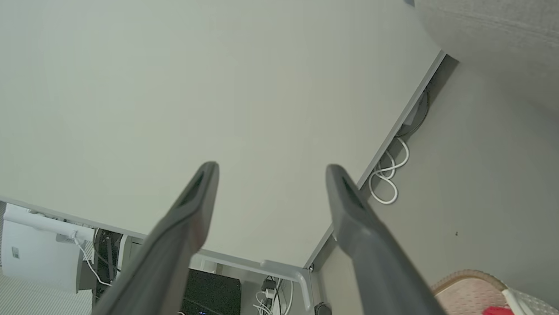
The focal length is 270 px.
In this image, the depth of the surface at (164,85) is roughly 691 millimetres.
The distance from the surface at (481,146) to the surface at (333,44) is 407 millimetres.
The surface at (481,146) is at a depth of 596 millimetres.
The distance from the camera to the surface at (217,101) comes out to 719 millimetres.
The depth of the surface at (57,225) is 1072 millimetres.
